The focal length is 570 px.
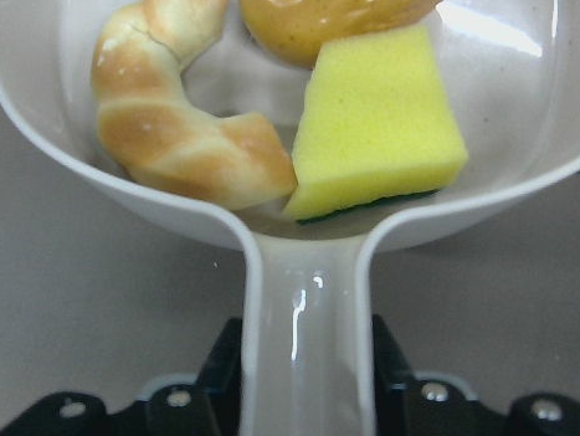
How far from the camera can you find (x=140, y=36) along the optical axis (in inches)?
7.36

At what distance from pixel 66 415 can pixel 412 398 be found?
0.062 metres

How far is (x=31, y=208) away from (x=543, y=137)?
0.240 metres

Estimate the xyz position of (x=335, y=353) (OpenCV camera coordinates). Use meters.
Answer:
(0.010, 0.031, 0.132)

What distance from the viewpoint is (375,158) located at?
0.168m

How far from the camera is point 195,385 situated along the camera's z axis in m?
0.110

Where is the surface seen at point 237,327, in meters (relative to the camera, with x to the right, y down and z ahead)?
(-0.013, 0.027, 0.139)

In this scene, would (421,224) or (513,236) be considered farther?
(513,236)

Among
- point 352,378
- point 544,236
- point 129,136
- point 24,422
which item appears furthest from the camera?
point 544,236

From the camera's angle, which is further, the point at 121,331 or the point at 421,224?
the point at 121,331

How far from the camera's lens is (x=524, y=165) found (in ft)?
0.652

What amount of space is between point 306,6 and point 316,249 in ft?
0.278

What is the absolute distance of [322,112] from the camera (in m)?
0.175

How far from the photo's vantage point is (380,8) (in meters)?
0.182

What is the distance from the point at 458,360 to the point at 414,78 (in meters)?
0.149

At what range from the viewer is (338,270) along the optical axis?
0.139 metres

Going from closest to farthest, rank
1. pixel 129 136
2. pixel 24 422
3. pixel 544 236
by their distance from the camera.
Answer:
pixel 24 422 < pixel 129 136 < pixel 544 236

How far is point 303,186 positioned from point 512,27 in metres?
0.109

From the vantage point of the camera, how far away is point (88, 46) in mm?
215

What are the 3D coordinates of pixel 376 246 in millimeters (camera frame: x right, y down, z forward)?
(21, 7, 138)

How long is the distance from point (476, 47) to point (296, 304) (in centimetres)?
13.5

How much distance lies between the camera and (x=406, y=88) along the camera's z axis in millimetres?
176

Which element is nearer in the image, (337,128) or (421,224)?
(421,224)
